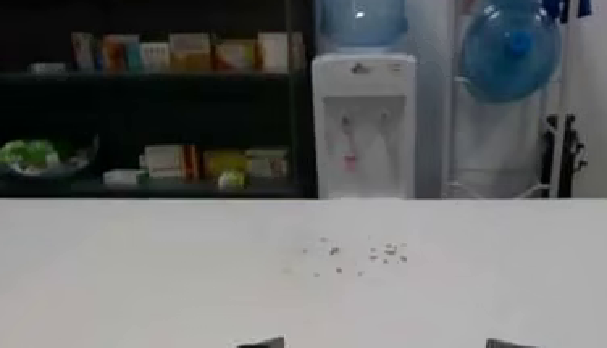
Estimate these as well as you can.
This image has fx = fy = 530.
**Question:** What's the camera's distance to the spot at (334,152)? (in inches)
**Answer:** 63.5 inches

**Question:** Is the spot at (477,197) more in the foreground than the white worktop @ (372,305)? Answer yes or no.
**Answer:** no

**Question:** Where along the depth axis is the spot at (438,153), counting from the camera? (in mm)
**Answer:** 1913 millimeters

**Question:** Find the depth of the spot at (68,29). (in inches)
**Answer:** 81.0 inches

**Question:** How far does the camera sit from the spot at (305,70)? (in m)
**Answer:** 1.840 meters

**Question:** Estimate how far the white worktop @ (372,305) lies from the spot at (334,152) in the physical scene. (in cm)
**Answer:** 121.5 centimeters

